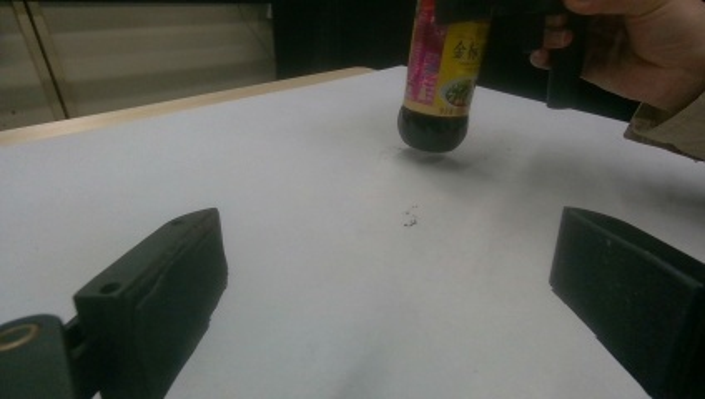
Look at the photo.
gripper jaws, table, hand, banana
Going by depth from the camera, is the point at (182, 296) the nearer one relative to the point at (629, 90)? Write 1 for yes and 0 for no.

1

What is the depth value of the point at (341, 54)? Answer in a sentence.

The point at (341, 54) is at a depth of 1315 mm.

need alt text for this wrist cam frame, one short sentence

A hand-held tool holds a dark sauce bottle over a white tabletop, seen between two dark gripper jaws.

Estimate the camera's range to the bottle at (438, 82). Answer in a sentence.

Judging by eye, the bottle at (438, 82) is 295 mm from the camera.

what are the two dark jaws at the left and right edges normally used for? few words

gripping and picking up objects

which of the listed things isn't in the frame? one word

banana

